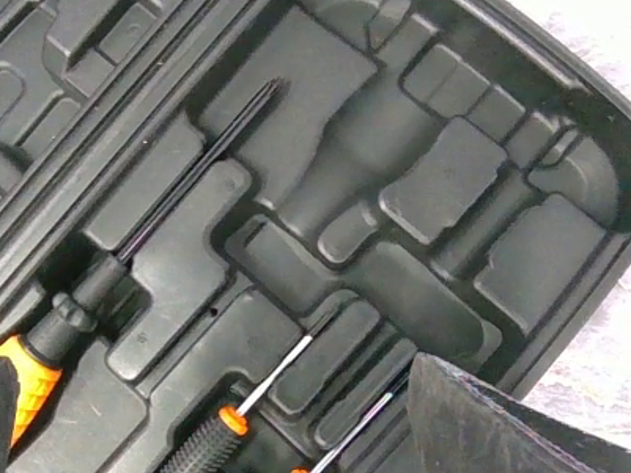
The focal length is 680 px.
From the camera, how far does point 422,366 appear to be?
5.67 inches

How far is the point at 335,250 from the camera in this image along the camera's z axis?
22.5cm

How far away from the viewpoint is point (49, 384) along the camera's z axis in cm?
21.4

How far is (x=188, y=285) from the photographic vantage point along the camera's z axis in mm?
217

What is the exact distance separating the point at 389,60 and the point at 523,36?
4.3 cm

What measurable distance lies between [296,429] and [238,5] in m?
0.14

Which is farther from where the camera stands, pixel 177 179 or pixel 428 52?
pixel 428 52

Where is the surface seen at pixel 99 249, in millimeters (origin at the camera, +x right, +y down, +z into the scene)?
(-73, 4, 222)

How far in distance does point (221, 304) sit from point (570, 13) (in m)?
0.16

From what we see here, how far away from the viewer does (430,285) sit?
225 mm

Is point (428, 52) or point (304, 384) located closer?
point (304, 384)

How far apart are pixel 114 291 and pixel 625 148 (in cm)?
16.6

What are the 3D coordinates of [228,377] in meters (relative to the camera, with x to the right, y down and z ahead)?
(-0.028, 0.045, 0.213)

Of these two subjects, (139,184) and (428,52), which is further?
(428,52)

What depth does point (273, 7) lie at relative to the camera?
232 millimetres

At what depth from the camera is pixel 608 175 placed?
0.23 m

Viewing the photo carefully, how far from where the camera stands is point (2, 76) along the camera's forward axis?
0.25 metres

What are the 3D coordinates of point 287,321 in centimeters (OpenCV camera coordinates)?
(-0.9, 2.7, 21.3)

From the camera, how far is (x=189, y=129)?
0.23 metres

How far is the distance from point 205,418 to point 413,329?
7.4 centimetres

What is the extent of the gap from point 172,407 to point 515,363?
0.345 ft
